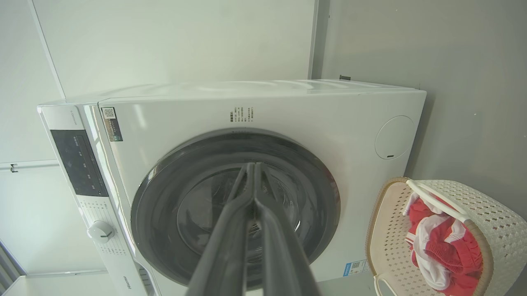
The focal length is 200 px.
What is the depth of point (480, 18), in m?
0.352
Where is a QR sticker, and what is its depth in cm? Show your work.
Position in the image: (112, 123)
Opposite edges: (107, 107), (116, 141)
Span in pixels = sqrt((116 - 107)^2 + (141 - 107)^2) = 35 px
Physical span: about 6.5 cm
Depth = focal length * physical span / span in pixels = 200 * 6.5 / 35 = 37.1 cm
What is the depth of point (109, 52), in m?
0.827
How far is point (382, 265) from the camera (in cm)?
50.7
